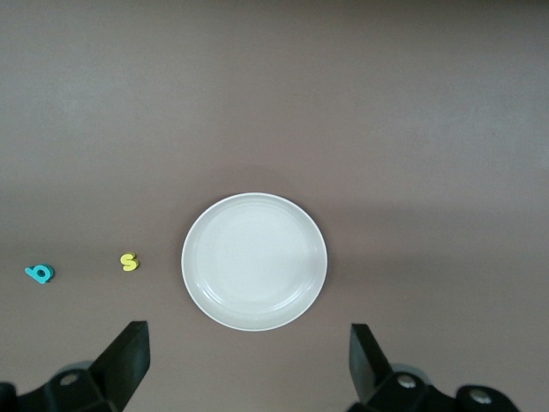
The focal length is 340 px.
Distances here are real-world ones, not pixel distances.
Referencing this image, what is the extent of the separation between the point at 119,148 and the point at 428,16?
0.44 metres

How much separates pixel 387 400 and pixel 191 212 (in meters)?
0.41

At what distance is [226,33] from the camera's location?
1.431 ft

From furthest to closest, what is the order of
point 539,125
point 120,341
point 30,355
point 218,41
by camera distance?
point 30,355 → point 539,125 → point 218,41 → point 120,341

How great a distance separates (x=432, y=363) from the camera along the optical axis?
52.6cm

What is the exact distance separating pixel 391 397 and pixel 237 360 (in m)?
0.46

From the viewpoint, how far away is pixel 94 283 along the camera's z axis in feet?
1.60

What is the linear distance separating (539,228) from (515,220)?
3.9cm

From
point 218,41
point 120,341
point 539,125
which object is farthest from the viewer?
point 539,125

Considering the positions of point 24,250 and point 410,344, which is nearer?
point 24,250

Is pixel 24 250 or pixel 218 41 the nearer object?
pixel 218 41

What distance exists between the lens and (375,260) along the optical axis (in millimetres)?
496

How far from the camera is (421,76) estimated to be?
1.490 feet

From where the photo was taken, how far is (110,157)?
45.7 cm

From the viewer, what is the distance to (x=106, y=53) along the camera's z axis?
0.43 metres

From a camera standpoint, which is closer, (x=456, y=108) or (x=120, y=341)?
(x=120, y=341)

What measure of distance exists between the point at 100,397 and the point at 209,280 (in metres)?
0.39

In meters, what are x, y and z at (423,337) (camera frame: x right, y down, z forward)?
(0.228, 0.202, 0.519)

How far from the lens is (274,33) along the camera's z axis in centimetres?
43.8

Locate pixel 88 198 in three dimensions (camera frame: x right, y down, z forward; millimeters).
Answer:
(-255, -11, 466)

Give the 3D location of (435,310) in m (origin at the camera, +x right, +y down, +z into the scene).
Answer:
(0.244, 0.159, 0.512)

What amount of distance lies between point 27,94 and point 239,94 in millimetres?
274

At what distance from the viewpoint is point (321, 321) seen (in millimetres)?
509
